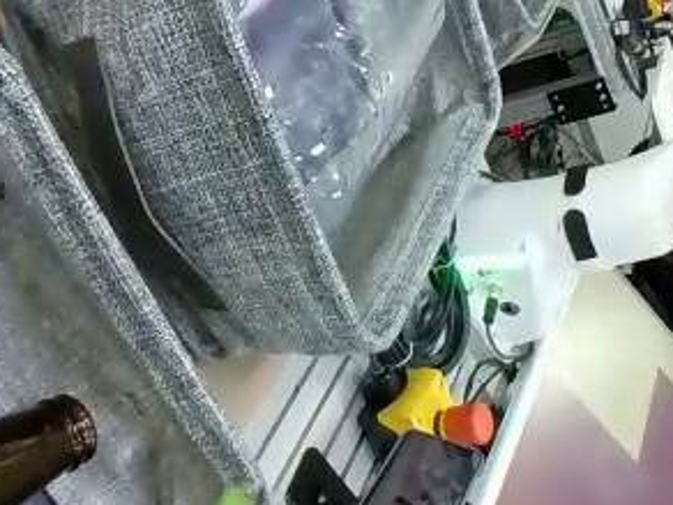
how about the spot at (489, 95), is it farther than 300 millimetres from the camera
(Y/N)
Y
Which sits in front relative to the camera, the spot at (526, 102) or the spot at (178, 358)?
the spot at (178, 358)
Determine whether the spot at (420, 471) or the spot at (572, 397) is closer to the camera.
The spot at (420, 471) is closer to the camera.
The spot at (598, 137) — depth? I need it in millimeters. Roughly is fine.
The camera is 2007 millimetres from the spot at (598, 137).
